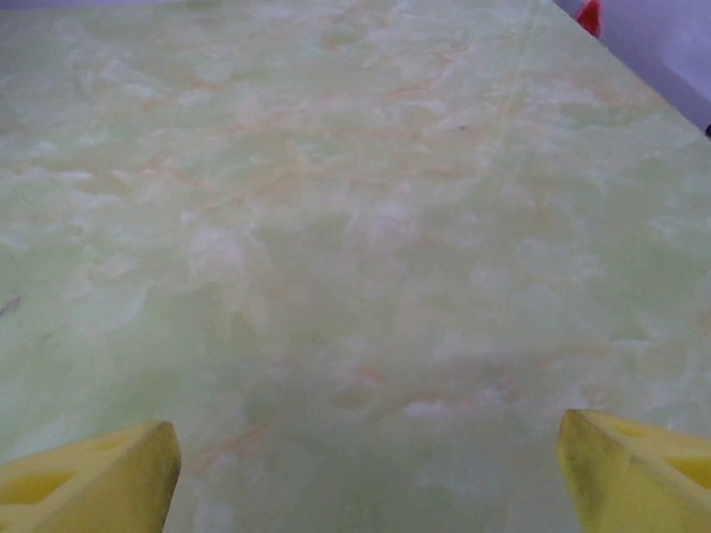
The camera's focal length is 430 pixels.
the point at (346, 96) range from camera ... 27.0 cm
